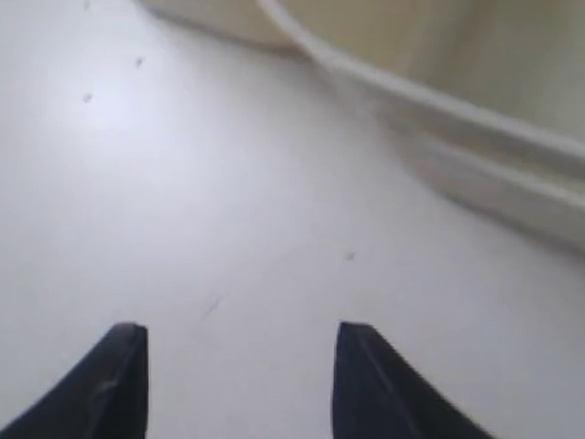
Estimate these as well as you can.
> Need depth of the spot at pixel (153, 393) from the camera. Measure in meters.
I'd say 0.293 meters.
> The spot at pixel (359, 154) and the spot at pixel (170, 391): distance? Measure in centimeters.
It's about 13.5 centimeters.
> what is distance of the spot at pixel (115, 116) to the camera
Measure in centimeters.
Close to 33.7 centimeters.
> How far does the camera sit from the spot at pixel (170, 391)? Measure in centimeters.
Roughly 29.1 centimeters.
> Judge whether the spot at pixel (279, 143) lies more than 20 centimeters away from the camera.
Yes.
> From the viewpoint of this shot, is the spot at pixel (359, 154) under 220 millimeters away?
No.
